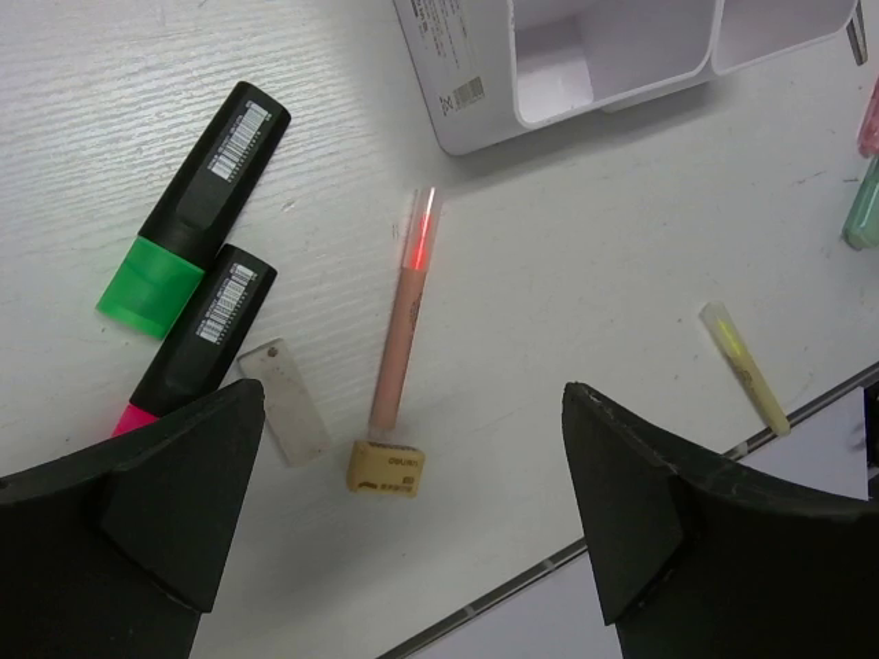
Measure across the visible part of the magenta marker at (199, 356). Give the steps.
True span ≈ 2.5 cm
Opposite edges: (168, 336), (225, 372)
Span in pixels = √((225 - 168)² + (372 - 336)²) = 67 px
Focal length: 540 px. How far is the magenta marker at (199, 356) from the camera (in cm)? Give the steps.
Depth = focal length × true span / span in pixels = 540 × 2.5 / 67 = 20.1 cm
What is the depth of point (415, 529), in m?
0.27
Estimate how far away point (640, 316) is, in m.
0.31
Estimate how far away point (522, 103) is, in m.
0.26
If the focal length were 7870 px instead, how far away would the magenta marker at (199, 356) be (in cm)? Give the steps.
Depth = focal length × true span / span in pixels = 7870 × 2.5 / 67 = 293.7 cm
